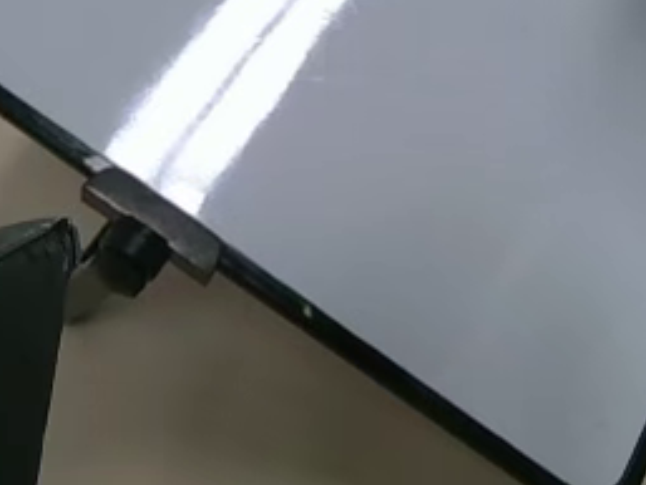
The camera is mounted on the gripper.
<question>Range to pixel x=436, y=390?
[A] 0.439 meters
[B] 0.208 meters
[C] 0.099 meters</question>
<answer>[B] 0.208 meters</answer>
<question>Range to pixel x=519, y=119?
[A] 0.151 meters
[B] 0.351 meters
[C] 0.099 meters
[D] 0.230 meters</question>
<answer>[D] 0.230 meters</answer>
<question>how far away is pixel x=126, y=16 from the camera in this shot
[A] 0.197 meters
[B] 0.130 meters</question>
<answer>[A] 0.197 meters</answer>
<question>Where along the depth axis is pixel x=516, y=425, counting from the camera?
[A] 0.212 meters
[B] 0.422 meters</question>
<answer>[A] 0.212 meters</answer>
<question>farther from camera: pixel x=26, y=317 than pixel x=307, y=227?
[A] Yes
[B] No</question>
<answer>[B] No</answer>
